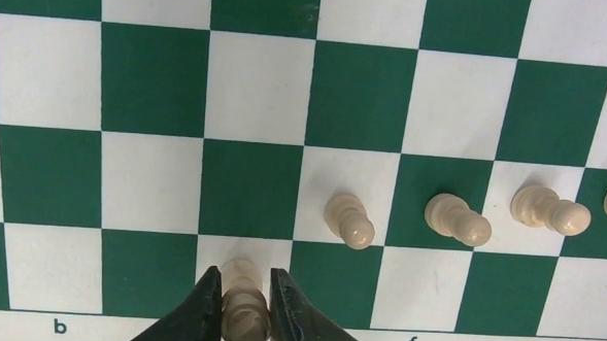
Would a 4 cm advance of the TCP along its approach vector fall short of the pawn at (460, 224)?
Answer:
No
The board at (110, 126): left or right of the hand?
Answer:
left
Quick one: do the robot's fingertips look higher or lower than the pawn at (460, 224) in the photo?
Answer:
Lower
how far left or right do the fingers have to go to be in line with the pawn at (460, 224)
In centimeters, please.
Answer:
right by 7.4
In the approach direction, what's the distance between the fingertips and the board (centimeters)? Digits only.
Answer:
4.9
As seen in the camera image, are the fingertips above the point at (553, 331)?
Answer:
Yes
